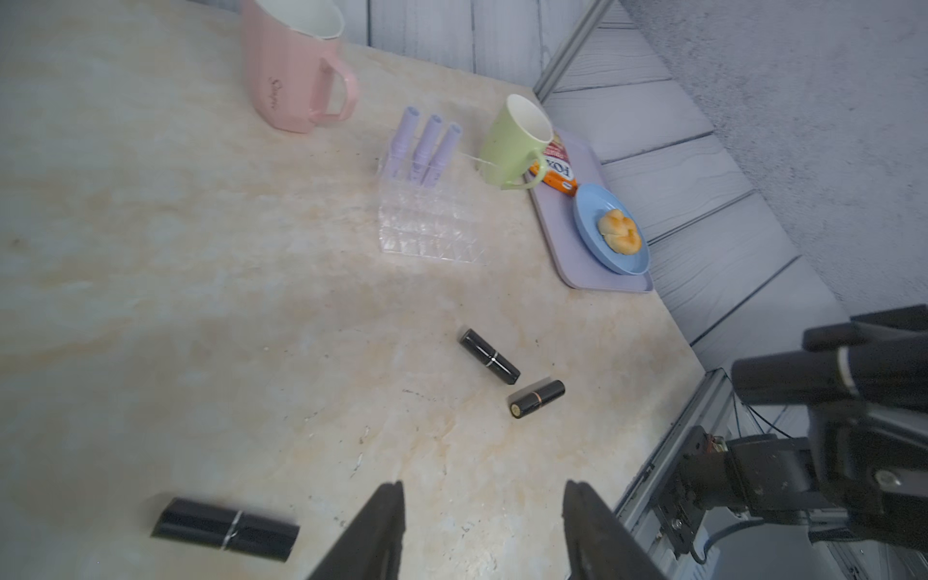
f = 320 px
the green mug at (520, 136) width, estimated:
8.4 cm
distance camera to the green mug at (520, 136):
44.3 cm
